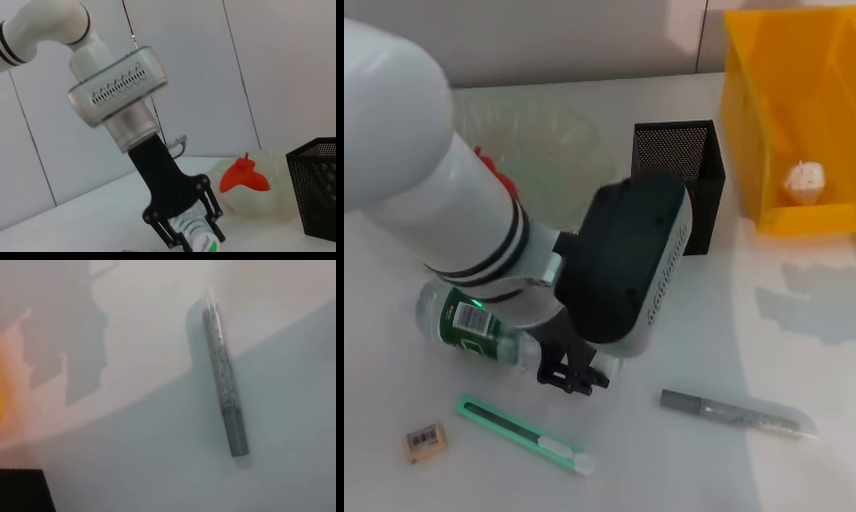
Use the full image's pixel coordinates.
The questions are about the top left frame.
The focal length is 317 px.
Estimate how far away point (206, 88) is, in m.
0.879
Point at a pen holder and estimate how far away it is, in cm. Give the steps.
Location: (315, 189)
Edges: (310, 141), (310, 235)
Size in the image = 235 − 141 = 94 px
Physical size ≈ 12.1 cm
Depth = focal length × physical size ÷ size in the image = 317 × 12.1 ÷ 94 = 40.8 cm
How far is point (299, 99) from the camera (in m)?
0.676
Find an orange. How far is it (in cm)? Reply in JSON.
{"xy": [244, 176], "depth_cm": 55.1}
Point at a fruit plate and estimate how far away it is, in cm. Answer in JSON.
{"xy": [263, 202], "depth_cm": 47.5}
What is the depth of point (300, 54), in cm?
64.3
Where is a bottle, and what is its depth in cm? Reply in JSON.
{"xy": [199, 242], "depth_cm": 38.8}
